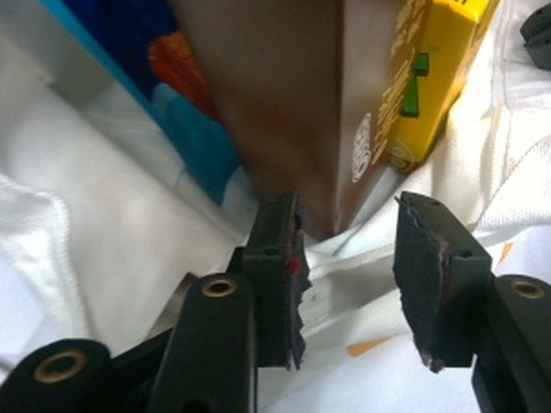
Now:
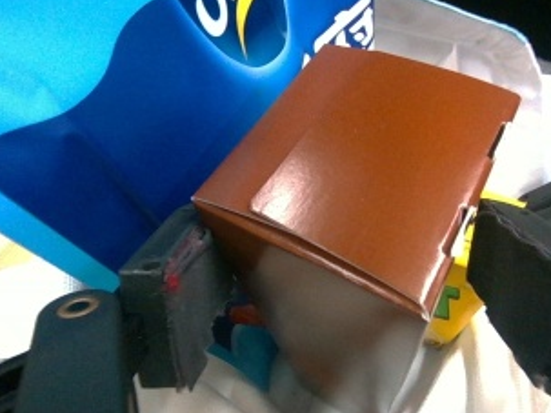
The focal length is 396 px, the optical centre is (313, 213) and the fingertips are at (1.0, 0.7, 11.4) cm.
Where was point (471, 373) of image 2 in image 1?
[438, 180]
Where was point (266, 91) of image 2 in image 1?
out of view
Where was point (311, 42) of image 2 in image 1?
out of view
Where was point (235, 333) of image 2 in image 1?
[162, 94]
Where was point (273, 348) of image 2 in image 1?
[234, 159]
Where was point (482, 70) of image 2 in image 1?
out of view
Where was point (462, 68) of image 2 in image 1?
out of view
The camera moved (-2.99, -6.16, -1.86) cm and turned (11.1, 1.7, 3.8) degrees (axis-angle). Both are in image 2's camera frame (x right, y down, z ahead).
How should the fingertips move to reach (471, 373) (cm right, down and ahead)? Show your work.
Match in image 1: (438, 180)
Lens distortion: small
Without the rotation = (438, 180) rotated by (-11.1, -1.7, -3.8) degrees = (425, 249)
Shift in y = 249 - 373 = -124 px
Pixels from centre = 249 - 213 = 36 px
Depth = (focal length × move down - pixels from centre × move ahead) / shift = (396 × (-6.16) - 36 × (-1.86)) / (-124) = (-2439.36 - (-66.96)) / (-124) = -2372.4 / (-124) = 19.1 cm
Right of the camera = (x - centre x) × depth / focal length = (471 - 313) × 19.1 / 396 = 7.6 cm
Down from the camera = (y - centre y) × depth / focal length = (373 - 213) × 19.1 / 396 = 7.7 cm
Offset = (right, down, depth) - fingertips = (7.6, 7.7, 19.1) - (1.0, 0.7, 11.4) = (6.6, 7.0, 7.7) cm
Between the fingers? no
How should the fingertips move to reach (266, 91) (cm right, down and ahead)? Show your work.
Match in image 1: out of view, so can't triangulate
Depth ≈ 12.0 cm
Right of the camera = (x - centre x) × depth / focal length = (266 - 313) × 12.0 / 396 = -1.4 cm
Down from the camera = (y - centre y) × depth / focal length = (91 - 213) × 12.0 / 396 = -3.7 cm
Offset = (right, down, depth) - fingertips = (-1.4, -3.7, 12.0) - (1.0, 0.7, 11.4) = (-2.4, -4.4, 0.6) cm
Between the fingers? no
